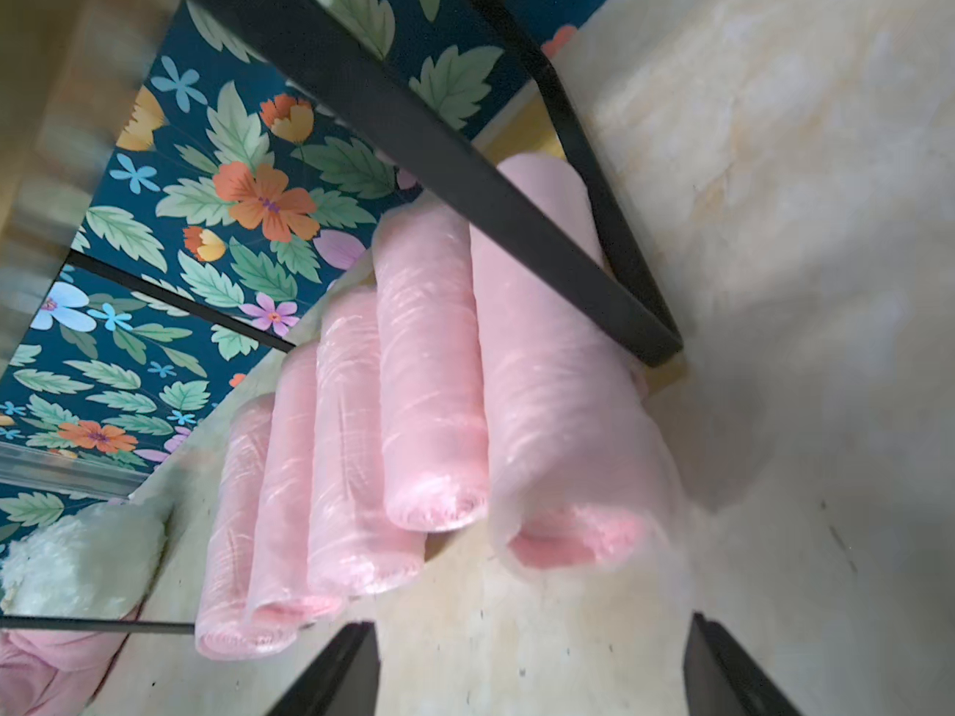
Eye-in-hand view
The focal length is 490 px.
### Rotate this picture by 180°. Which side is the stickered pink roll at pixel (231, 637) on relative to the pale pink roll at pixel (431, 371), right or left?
right

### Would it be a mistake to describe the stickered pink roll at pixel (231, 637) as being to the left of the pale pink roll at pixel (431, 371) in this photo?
no

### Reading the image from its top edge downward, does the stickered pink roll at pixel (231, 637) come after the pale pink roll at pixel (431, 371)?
yes

